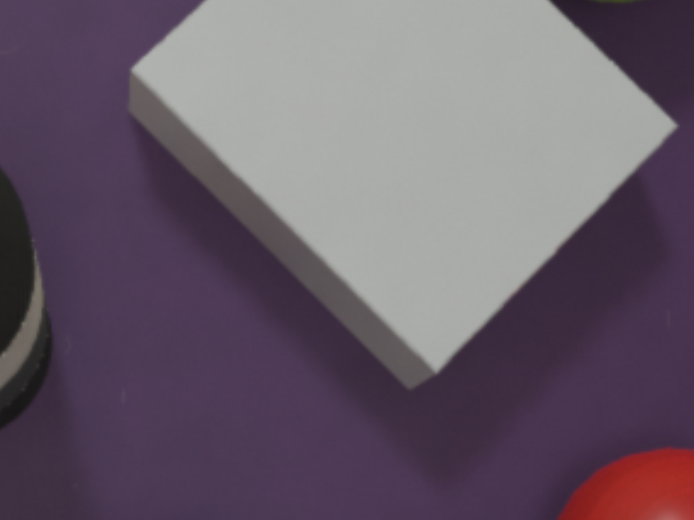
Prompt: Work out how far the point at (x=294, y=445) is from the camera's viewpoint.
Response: 47.9 centimeters

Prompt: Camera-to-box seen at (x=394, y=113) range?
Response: 46.0 centimeters

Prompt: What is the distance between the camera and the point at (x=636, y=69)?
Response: 52.0 centimeters

